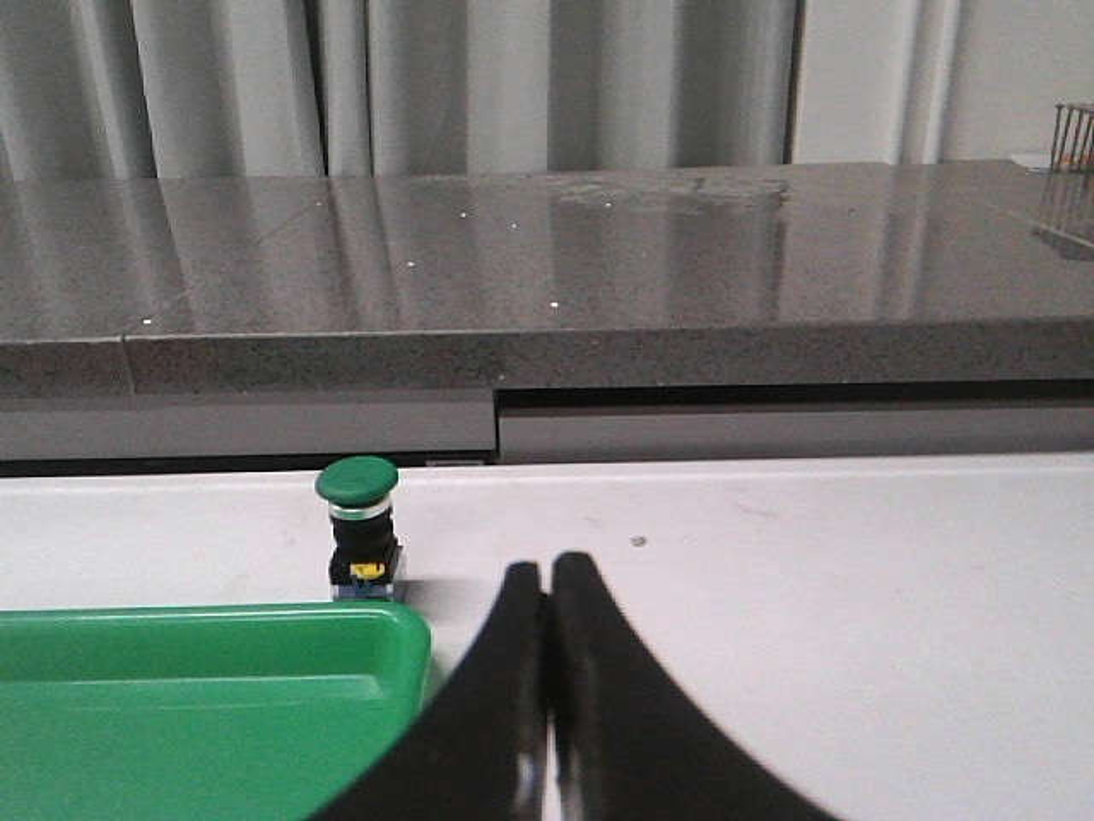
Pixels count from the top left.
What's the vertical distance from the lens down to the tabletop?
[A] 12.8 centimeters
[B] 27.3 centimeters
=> B
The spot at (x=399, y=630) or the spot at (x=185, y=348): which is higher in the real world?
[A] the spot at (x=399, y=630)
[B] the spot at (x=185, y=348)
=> B
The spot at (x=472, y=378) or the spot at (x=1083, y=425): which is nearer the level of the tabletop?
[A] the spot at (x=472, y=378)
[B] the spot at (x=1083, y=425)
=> B
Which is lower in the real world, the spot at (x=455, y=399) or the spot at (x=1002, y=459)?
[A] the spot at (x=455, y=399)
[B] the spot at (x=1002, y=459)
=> B
